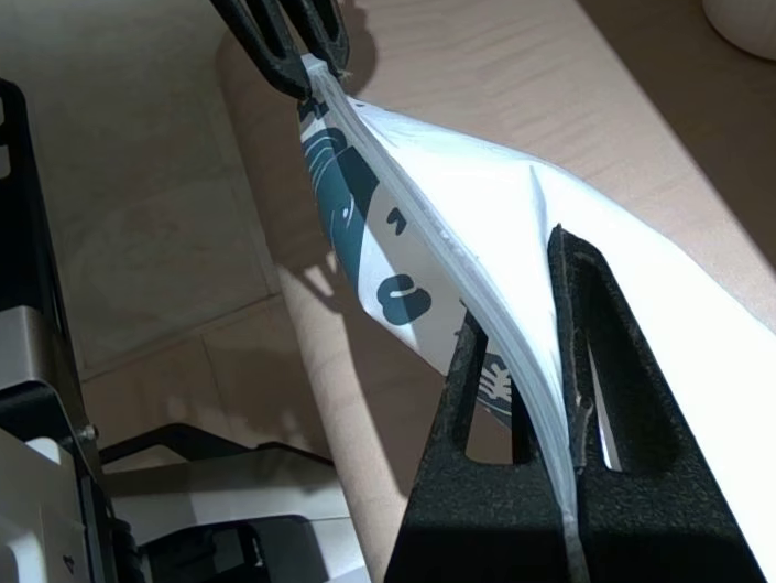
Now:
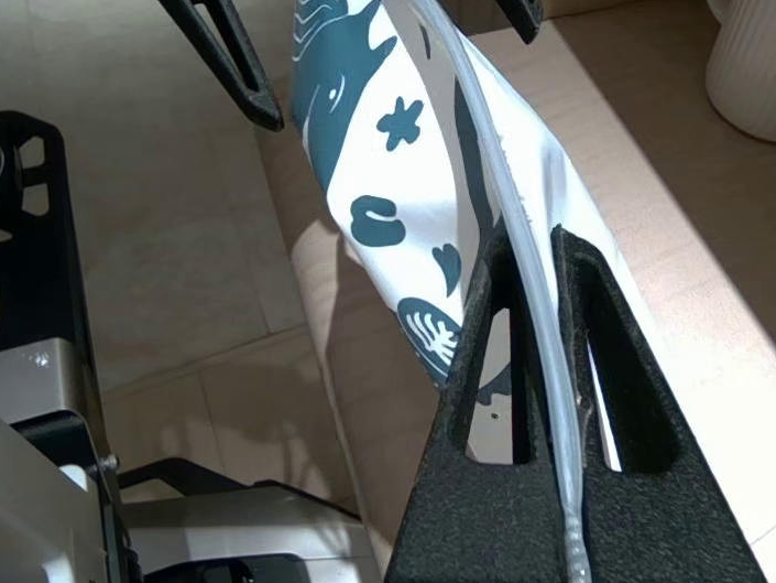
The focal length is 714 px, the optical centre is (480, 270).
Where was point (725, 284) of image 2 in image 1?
[727, 218]
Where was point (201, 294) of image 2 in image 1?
[200, 257]
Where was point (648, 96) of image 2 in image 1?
[640, 17]
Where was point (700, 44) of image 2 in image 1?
out of view
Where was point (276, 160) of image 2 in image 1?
[239, 106]
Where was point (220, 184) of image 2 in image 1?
[213, 144]
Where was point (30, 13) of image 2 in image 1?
out of view
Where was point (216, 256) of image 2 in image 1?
[212, 218]
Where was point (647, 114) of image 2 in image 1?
[639, 37]
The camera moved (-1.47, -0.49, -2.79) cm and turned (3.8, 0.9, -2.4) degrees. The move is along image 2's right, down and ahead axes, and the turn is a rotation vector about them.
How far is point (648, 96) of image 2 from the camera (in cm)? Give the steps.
Same point in image 1: (640, 17)
Lens distortion: small
With the camera's turn undone = (640, 17) rotated by (-3.8, -0.9, 2.4) degrees = (634, 76)
Parallax in y = 76 - 96 = -20 px
Pixels from centre = 76 - 270 = -194 px
Depth = (focal length × move down - pixels from centre × move ahead) / parallax = (714 × (-0.49) - (-194) × (-2.79)) / (-20) = (-349.86 - 541.26) / (-20) = -891.12 / (-20) = 44.6 cm
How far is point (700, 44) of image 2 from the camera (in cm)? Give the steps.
Same point in image 1: out of view, so can't triangulate
Estimated depth ≈ 47.4 cm
